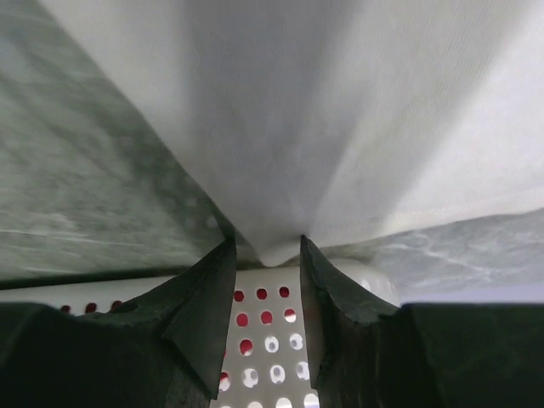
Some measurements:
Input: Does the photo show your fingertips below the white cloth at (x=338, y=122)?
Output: yes
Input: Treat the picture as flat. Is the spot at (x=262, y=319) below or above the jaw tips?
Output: below
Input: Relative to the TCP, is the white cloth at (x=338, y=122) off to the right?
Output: yes
